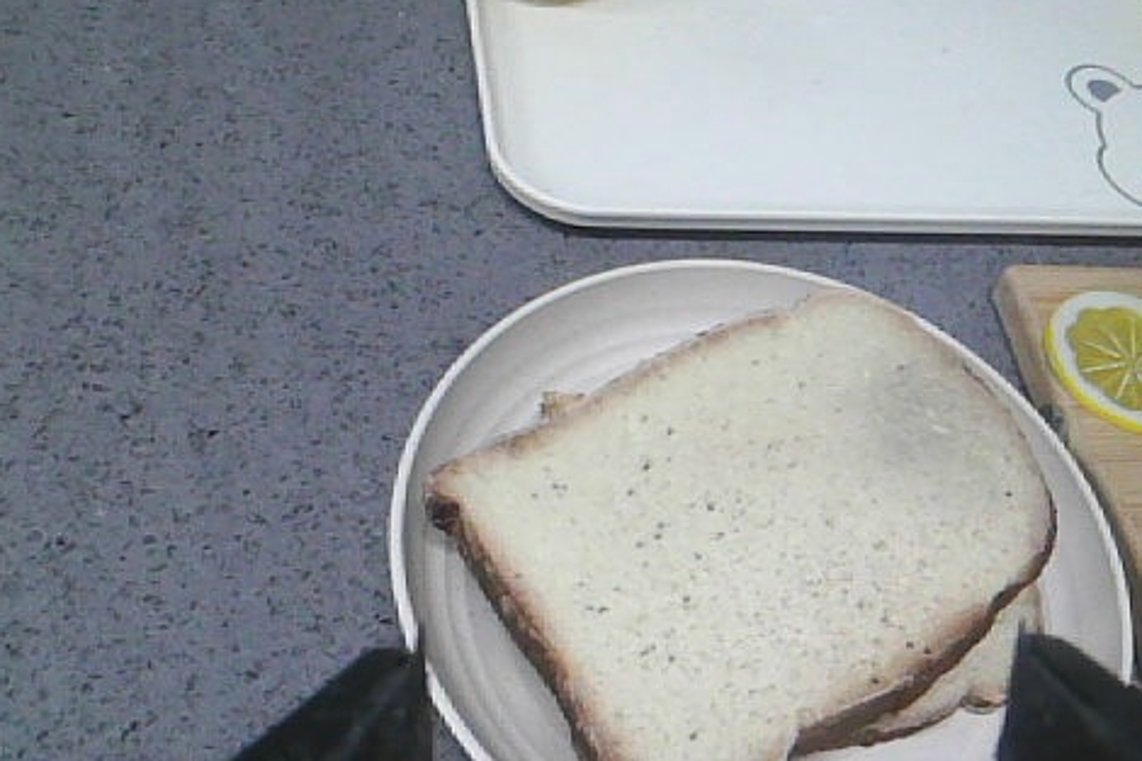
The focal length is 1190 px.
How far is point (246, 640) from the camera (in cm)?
29.4
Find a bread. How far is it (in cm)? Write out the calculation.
Position in the image: (739, 553)
Edges: (653, 360), (879, 715)
Span in the image = √((879 - 653)² + (715 - 360)²) = 421 px
Real span ≈ 10.5 cm
Depth = focal length × real span / span in the image = 1190 × 10.5 / 421 = 29.7 cm
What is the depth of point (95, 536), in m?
0.302
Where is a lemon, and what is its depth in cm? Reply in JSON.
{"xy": [1123, 353], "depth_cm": 40.0}
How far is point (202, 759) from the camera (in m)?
0.276
